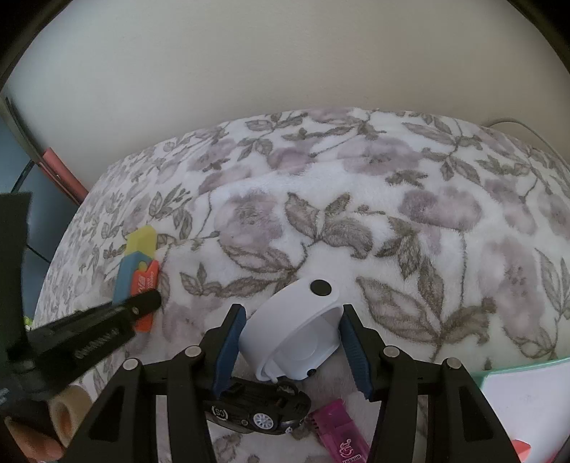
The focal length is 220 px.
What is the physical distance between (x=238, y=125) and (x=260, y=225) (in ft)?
0.685

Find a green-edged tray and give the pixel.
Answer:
[520, 375]

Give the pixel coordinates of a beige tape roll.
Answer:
(64, 415)

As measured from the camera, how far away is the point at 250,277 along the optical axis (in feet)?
0.492

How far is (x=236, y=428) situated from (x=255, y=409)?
0.024 m

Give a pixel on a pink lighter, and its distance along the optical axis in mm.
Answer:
[340,435], 72 mm

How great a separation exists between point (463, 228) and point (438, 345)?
0.082 meters

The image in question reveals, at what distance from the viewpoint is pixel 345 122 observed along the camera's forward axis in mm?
225

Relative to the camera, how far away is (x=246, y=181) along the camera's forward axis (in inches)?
8.02

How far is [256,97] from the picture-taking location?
0.987 ft

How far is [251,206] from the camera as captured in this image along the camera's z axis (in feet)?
0.603

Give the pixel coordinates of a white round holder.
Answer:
[296,332]

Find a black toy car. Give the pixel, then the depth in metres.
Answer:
[259,411], 0.072 metres

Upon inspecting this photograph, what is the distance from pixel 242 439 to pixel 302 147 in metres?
0.253

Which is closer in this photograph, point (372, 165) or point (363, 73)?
point (372, 165)

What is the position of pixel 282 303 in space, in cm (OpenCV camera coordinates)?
(-0.1, 3.0, 9.0)

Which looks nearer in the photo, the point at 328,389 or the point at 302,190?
the point at 328,389

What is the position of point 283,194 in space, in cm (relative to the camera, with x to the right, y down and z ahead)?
(-0.1, -3.0, 18.0)

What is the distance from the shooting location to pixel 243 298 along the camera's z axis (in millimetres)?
143

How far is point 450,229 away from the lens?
0.119m

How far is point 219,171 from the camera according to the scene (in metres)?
0.242

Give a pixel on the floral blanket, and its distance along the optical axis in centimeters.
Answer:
[358, 199], 15.9 centimeters

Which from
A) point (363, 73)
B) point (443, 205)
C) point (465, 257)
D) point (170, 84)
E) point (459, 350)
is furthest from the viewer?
point (170, 84)
